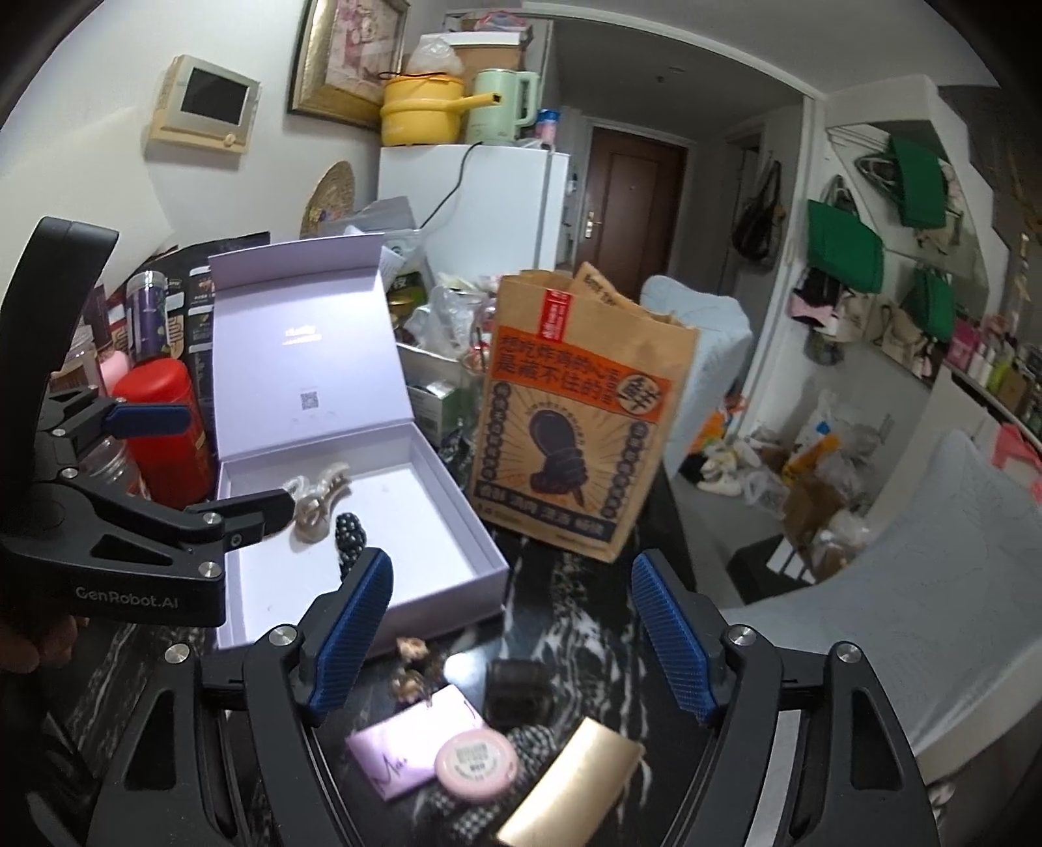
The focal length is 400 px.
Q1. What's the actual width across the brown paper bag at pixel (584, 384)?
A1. Around 15.0 centimetres.

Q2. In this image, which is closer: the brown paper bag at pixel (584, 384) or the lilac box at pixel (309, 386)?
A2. The brown paper bag.

